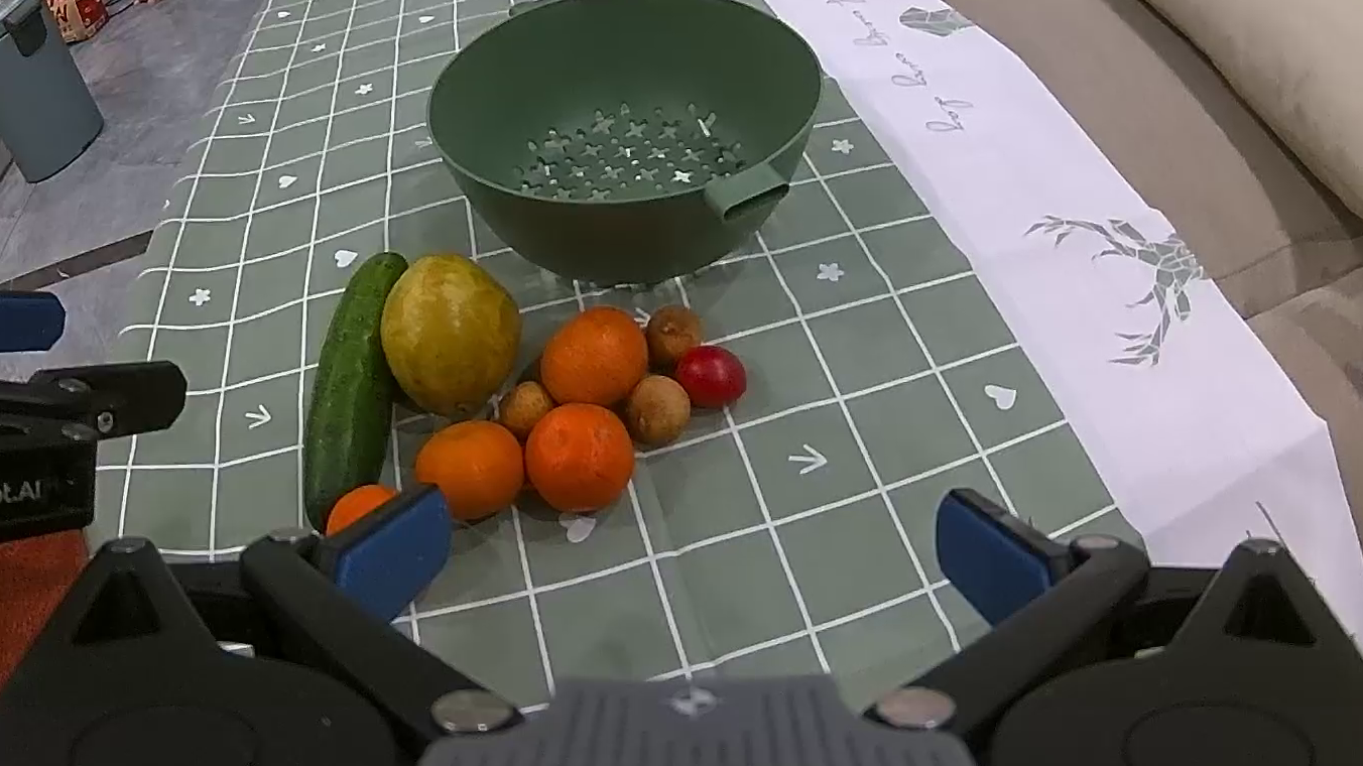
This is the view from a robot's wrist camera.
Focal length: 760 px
> Tap the cucumber on its left side, camera view. Does the cucumber end up closer or farther, relative to the small brown round fruit @ (658, 405)?
Closer.
> If I pad the canvas so the cucumber ends up centred, which side needs no padding, right or left?
Right.
